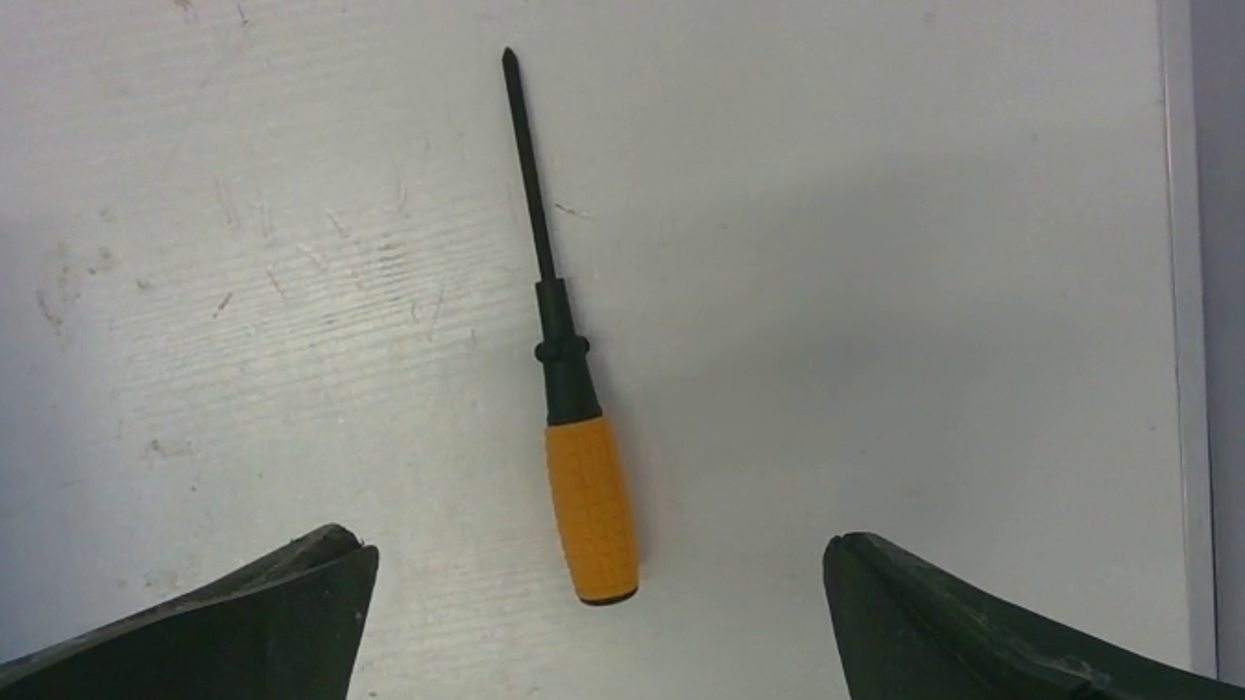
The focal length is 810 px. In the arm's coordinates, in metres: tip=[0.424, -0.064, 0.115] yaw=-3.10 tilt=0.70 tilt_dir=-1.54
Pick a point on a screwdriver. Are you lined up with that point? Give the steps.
Screwdriver: pixel (592, 512)
Spot straight below the gripper: (594, 455)
Error right in the image ≈ -0.001 m
Error up in the image ≈ -0.016 m
Image right, in the arm's axes = (cos(yaw), sin(yaw)) = (cos(-3.10), sin(-3.10)) = (-0.999, -0.042)
Image up, in the arm's axes = (-sin(yaw), cos(yaw)) = (0.042, -0.999)
Move = error right × image right + error up × image up = -0.001 × (-0.999, -0.042) + (-0.016) × (0.042, -0.999) = (0.000, 0.016) m
New position = tip + move = (0.424, -0.064) + (0.000, 0.016) = (0.424, -0.048) m
Distance to move = √(0.000² + 0.016²) = 0.016 m
Lined up (within 0.02 m)? 0.016 < 0.02, so yes
